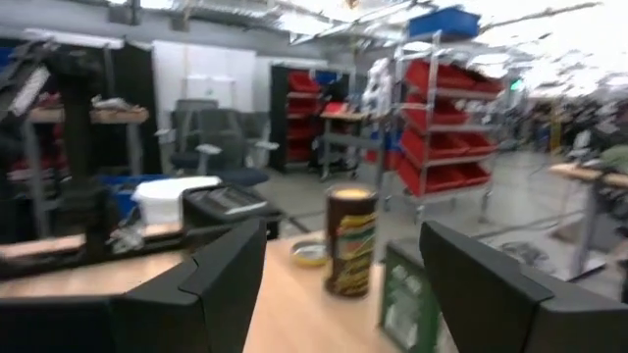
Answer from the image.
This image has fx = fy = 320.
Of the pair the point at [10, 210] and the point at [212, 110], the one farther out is the point at [212, 110].
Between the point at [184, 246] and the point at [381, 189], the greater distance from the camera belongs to the point at [381, 189].
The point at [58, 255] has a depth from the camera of 64cm.
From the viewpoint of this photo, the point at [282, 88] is 470cm away.
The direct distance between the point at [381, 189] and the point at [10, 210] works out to 318cm.
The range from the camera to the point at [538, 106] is 486cm.
